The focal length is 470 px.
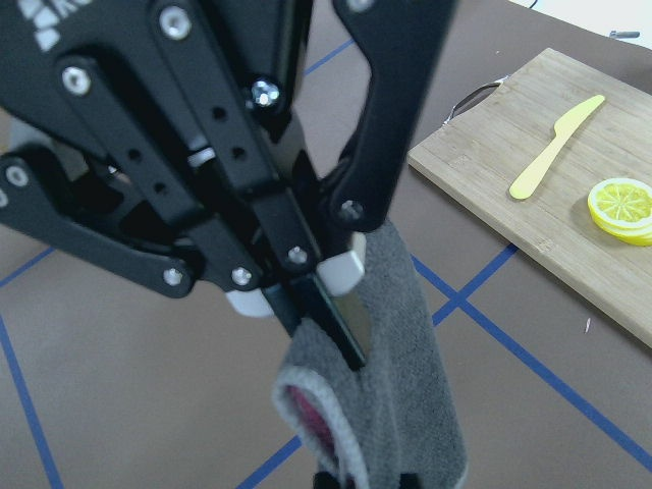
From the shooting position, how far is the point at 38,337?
0.535 m

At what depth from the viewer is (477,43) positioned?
0.646 metres

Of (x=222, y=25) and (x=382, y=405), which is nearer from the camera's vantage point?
(x=222, y=25)

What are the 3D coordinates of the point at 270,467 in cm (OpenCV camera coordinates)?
(-4.9, 19.4, 40.6)

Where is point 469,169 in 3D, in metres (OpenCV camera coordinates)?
(0.155, -0.080, 0.514)

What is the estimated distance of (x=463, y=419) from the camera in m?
0.394

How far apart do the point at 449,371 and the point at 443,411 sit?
0.699 feet

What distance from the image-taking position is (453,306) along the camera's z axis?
45.0cm

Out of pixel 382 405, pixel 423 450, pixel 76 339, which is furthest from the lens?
pixel 76 339

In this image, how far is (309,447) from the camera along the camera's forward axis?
0.495 ft

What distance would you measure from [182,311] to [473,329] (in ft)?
0.991

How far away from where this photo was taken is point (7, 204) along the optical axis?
0.119m

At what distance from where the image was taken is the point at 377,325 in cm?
18.7

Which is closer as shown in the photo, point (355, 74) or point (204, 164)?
point (204, 164)

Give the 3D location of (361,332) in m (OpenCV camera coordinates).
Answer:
(0.011, 0.029, 0.151)

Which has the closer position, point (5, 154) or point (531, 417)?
point (5, 154)

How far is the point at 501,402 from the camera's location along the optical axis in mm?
395

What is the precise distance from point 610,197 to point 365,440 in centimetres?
40.0

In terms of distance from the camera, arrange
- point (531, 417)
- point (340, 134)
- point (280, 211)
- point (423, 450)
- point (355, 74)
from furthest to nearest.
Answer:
point (355, 74)
point (340, 134)
point (531, 417)
point (423, 450)
point (280, 211)

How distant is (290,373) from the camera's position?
5.29 inches

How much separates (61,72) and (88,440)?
1.507ft

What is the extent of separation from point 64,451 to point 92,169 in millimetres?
437
